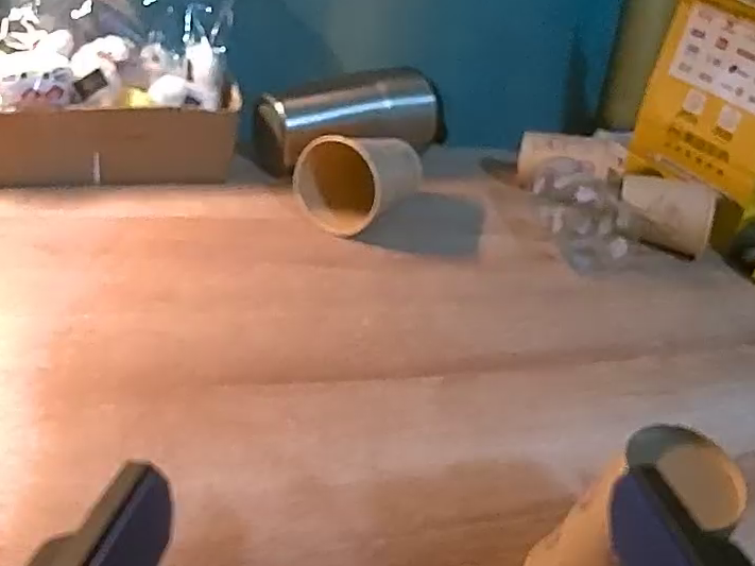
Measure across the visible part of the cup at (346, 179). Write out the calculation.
Physical span ≈ 8.8 cm
Edges: (305, 210), (399, 140)
Span in pixels = √((399 − 305)² + (210 − 140)²) = 117 px
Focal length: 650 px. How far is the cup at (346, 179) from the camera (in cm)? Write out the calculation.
Distance from the camera = focal length × physical span / span in pixels = 650 × 8.8 / 117 = 48.9 cm
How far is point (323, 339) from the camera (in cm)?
36.8
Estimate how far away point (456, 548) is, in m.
0.27
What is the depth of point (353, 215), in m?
0.48
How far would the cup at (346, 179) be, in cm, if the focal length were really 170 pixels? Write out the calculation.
Distance from the camera = focal length × physical span / span in pixels = 170 × 8.8 / 117 = 12.8 cm
